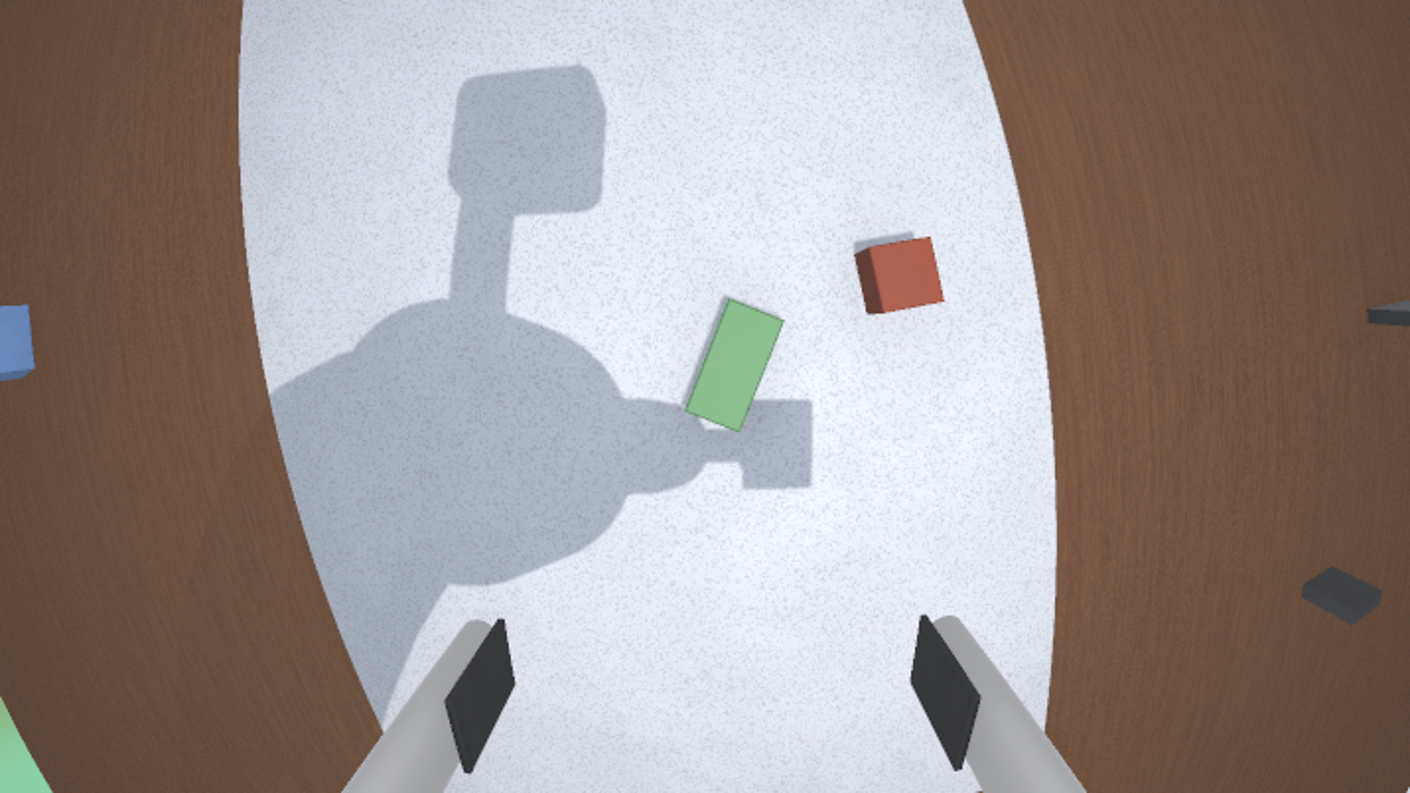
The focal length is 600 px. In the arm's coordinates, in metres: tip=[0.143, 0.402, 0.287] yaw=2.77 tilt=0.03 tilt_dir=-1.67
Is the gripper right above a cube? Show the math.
Cube: at (898, 275)
Spot straight below the gripper: (713, 452)
Error right in the picture ≈ 0.109 m
Error up in the picture ≈ 0.110 m
Picture right, in the arm's axes = (cos(yaw), sin(yaw)) = (cos(2.77), sin(2.77)) = (-0.932, 0.363)
Picture up, in the arm's axes = (-sin(yaw), cos(yaw)) = (-0.363, -0.932)
Move = error right × picture right + error up × picture up = 0.109 × (-0.932, 0.363) + 0.110 × (-0.363, -0.932) = (-0.142, -0.063) m
Target = tip + move = (0.143, 0.402) + (-0.142, -0.063) = (0.001, 0.339) m
Length of the move = √((-0.142)² + (-0.063)²) = 0.155 m
Lined up (within 0.02 m)? 0.155 ≥ 0.02, so no
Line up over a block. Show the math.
Block: at (734, 365)
Spot straight below the gripper: (713, 452)
Error right in the picture ≈ 0.013 m
Error up in the picture ≈ 0.057 m
Picture right, in the arm's axes = (cos(yaw), sin(yaw)) = (cos(2.77), sin(2.77)) = (-0.932, 0.363)
Picture up, in the arm's axes = (-sin(yaw), cos(yaw)) = (-0.363, -0.932)
Move = error right × picture right + error up × picture up = 0.013 × (-0.932, 0.363) + 0.057 × (-0.363, -0.932) = (-0.033, -0.048) m
Target = tip + move = (0.143, 0.402) + (-0.033, -0.048) = (0.110, 0.354) m
Length of the move = √((-0.033)² + (-0.048)²) = 0.058 m
Already lined up (within 0.02 m)? 0.058 ≥ 0.02, so no
